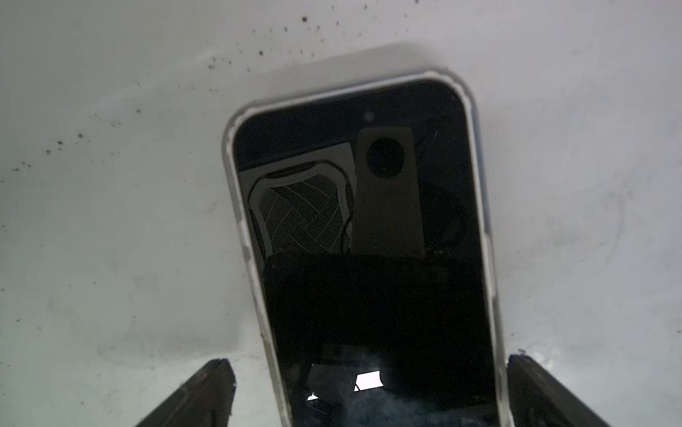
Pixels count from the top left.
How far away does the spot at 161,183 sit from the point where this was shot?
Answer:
It's 0.102 metres away.
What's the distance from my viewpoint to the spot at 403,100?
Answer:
It's about 0.087 metres away.
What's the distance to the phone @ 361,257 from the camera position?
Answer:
About 0.096 metres from the camera.
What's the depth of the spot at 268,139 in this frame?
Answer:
Roughly 0.094 metres from the viewpoint.
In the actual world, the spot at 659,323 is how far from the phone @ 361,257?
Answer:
Approximately 0.099 metres.
